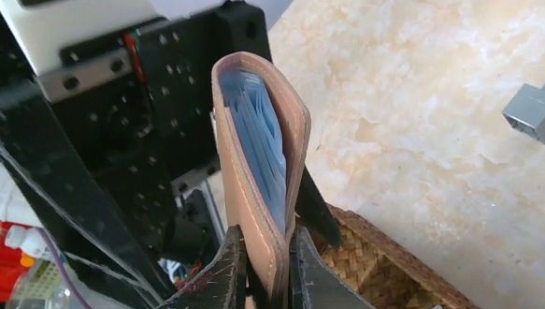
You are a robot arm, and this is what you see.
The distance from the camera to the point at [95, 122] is 179 millimetres.
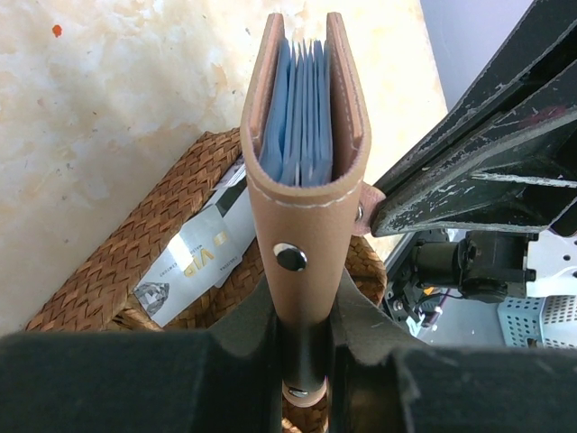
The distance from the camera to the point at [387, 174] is 127 millimetres.
